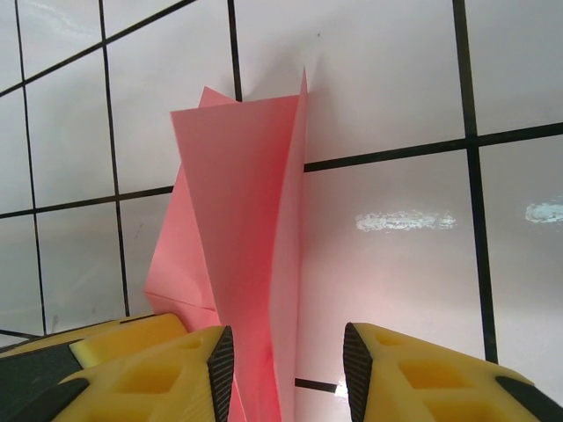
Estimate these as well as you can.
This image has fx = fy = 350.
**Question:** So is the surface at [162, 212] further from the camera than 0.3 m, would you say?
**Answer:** no

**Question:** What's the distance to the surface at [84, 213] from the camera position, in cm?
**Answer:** 23.9 cm from the camera.

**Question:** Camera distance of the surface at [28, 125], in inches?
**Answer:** It's 10.6 in away.

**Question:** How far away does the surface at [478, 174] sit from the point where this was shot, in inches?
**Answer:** Approximately 4.9 in.

